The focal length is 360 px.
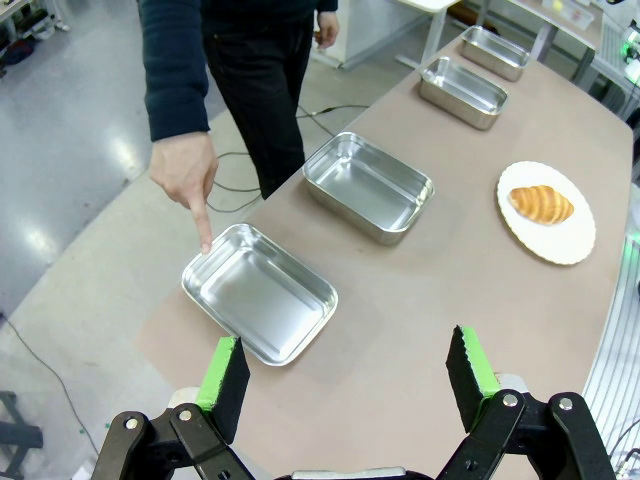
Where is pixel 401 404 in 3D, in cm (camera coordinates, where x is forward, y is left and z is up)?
(43.3, -10.5, -20.6)

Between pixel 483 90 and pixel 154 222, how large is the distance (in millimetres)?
1481

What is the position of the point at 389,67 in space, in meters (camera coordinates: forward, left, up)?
(2.155, -0.453, 1.165)

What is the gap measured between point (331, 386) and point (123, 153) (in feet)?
6.21

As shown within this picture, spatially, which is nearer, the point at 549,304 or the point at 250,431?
the point at 250,431

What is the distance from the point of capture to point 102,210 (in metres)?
1.63

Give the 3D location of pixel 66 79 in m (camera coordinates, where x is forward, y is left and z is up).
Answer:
(2.169, 2.021, 1.322)

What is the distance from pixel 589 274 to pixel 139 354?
1.51m

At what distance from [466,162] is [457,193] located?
8.3 cm

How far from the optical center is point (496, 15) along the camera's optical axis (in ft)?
9.22

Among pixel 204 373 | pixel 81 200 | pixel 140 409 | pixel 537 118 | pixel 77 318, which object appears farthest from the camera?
pixel 81 200

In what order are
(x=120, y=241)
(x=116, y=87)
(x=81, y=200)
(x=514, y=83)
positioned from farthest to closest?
(x=116, y=87) → (x=81, y=200) → (x=120, y=241) → (x=514, y=83)

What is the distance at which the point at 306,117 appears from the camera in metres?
1.91

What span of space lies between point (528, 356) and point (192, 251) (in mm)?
1393

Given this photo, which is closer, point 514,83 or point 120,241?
point 514,83

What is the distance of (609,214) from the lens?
1.956ft

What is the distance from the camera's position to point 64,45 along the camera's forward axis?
2.46 metres

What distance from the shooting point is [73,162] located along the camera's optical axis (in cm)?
177.2

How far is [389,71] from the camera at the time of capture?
2129mm

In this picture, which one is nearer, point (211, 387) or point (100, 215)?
point (211, 387)

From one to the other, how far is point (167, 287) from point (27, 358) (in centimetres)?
82.8

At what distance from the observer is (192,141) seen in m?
0.40

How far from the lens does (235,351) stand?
129 millimetres
